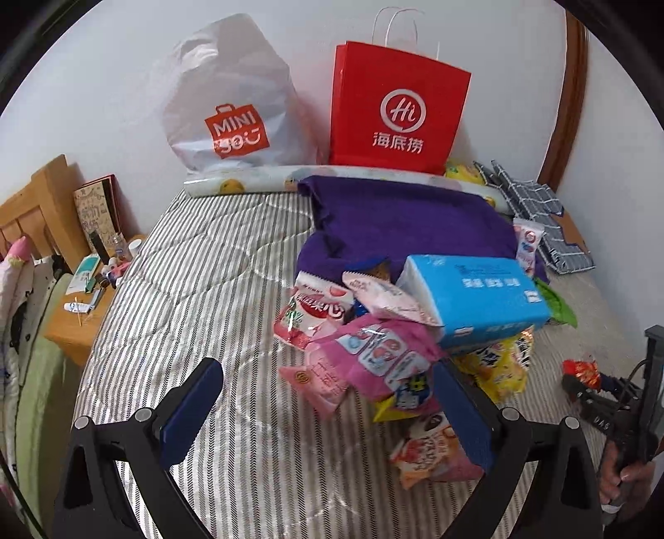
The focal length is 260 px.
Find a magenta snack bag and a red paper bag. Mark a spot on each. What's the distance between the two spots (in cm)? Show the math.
Magenta snack bag: at (372, 352), depth ~ 15.0 cm
Red paper bag: at (397, 103), depth ~ 34.1 cm
Difference in the image plane ~ 36.7 cm
Depth difference = 34.1 - 15.0 = 19.1 cm
Total distance = sqrt(difference in the image plane**2 + depth difference**2) = sqrt(36.7**2 + 19.1**2) = 41.4 cm
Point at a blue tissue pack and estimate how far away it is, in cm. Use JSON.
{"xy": [482, 300], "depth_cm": 18.6}
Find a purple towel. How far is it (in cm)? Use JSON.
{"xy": [363, 219], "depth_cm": 34.9}
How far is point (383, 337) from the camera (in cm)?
15.3
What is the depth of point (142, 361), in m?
0.181
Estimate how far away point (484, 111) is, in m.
0.430
